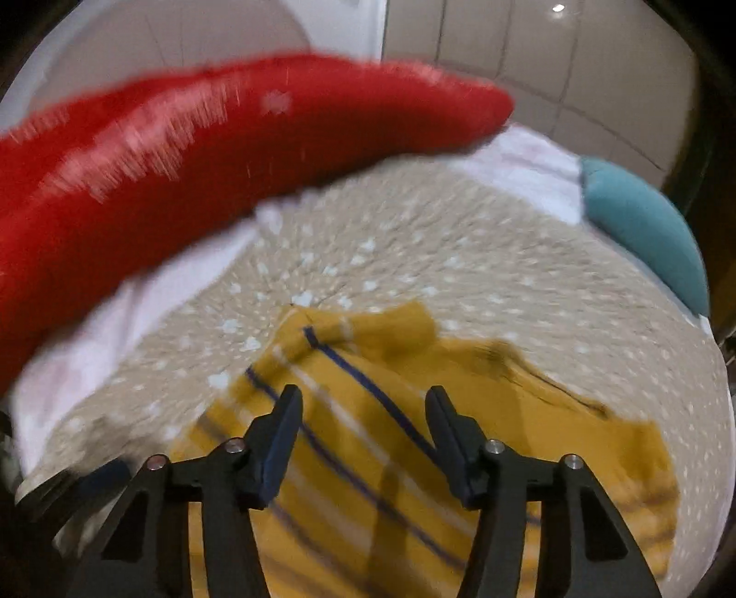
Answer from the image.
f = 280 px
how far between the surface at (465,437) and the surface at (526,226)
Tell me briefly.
It's about 14.3 inches.

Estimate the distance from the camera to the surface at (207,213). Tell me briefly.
9.5 inches from the camera.

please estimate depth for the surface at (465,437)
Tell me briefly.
Roughly 3.4 inches from the viewpoint.

